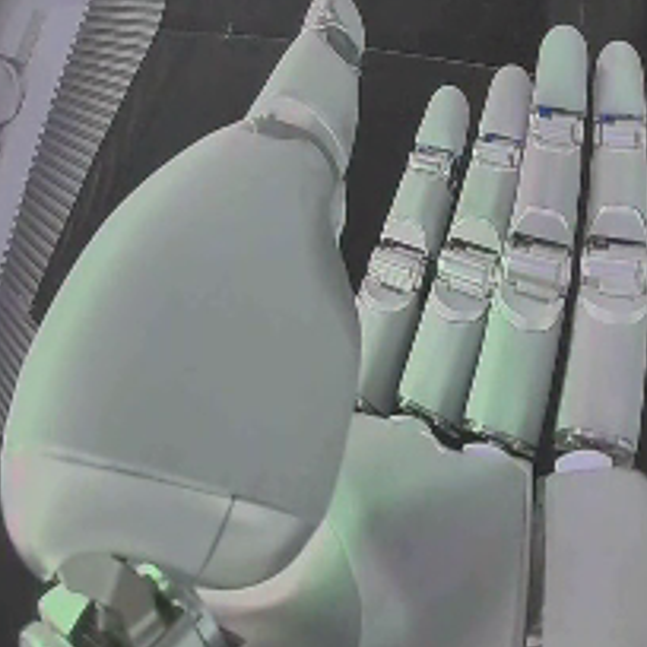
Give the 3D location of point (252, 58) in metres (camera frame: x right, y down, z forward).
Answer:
(-0.154, -0.449, 0.830)

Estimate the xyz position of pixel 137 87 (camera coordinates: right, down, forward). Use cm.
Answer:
(-49.4, -47.7, 98.2)

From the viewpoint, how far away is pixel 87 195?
1033 millimetres

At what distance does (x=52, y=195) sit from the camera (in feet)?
3.765

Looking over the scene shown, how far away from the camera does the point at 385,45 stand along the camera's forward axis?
0.709 meters

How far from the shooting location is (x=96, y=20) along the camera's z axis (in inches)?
44.86

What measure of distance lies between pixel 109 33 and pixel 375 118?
37.80 inches

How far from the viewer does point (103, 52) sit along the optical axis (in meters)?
1.102

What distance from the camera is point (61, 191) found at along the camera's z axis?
1125mm

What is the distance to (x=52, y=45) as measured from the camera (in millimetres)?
1206

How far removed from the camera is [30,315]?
113.6 cm

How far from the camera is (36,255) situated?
1.155 meters

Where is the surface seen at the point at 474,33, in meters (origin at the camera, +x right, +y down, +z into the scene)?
(0.271, -0.388, 0.642)
